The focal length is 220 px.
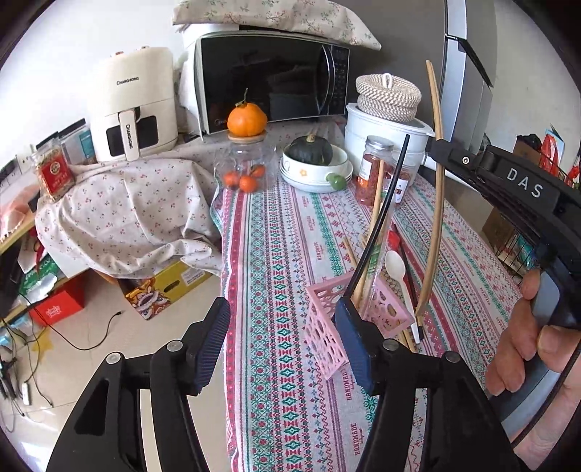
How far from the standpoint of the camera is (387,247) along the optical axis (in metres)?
0.38

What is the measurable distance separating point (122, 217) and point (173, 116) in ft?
0.93

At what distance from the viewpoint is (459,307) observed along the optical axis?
276 mm

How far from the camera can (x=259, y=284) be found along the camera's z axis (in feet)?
1.05

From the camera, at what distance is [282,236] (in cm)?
39.1

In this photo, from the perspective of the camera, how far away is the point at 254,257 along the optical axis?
0.35 meters

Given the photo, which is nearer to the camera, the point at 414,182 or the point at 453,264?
the point at 453,264

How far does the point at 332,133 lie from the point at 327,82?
20.3 centimetres

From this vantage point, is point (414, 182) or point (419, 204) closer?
point (419, 204)

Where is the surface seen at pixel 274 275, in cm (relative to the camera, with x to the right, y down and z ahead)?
(-1.5, 4.6, 33.4)

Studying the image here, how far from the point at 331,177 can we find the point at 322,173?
2.2cm

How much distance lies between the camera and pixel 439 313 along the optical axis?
0.27 m

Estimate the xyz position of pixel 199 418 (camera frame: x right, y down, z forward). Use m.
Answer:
(-0.219, 0.449, 0.417)

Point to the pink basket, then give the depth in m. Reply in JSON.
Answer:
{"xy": [327, 327], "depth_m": 0.173}

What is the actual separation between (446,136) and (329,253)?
595 mm

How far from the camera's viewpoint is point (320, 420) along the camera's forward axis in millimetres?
184

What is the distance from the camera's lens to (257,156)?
0.46m

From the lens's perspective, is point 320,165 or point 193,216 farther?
point 193,216
